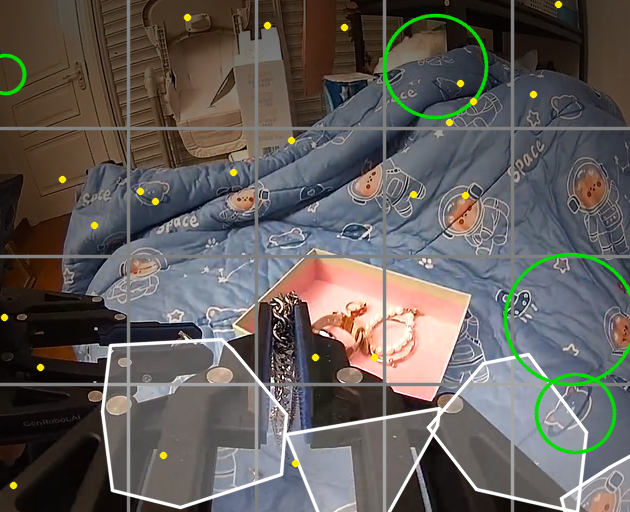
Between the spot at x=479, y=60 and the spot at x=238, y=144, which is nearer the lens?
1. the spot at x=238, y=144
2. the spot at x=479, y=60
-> 2
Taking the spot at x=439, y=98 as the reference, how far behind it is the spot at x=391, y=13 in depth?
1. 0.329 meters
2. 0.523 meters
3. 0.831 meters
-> 1
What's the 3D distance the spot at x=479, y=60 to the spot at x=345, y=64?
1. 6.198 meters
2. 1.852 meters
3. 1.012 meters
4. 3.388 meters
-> 3
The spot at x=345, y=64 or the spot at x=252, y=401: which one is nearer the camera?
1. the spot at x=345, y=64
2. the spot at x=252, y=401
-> 2
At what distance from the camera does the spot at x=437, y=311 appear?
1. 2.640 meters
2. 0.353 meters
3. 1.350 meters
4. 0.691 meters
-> 2
